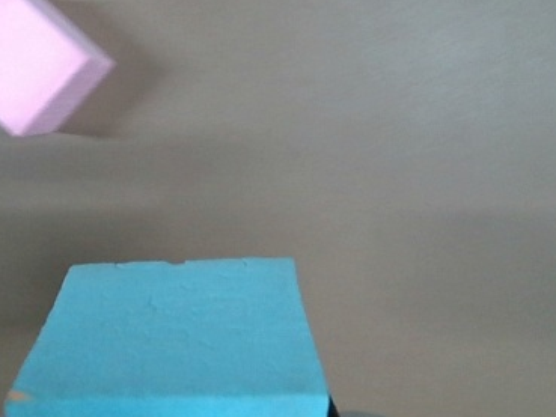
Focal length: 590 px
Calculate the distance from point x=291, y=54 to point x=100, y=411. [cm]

Approximately 28.3 centimetres.

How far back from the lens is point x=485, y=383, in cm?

Approximately 39.4 centimetres.

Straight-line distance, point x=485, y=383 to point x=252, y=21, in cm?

Approximately 27.2 centimetres.

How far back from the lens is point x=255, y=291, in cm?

Approximately 14.7 centimetres.

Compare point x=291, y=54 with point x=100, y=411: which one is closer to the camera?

Point x=100, y=411.

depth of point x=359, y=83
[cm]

Approximately 35.9 centimetres.

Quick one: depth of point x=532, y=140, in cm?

Approximately 36.7 centimetres.

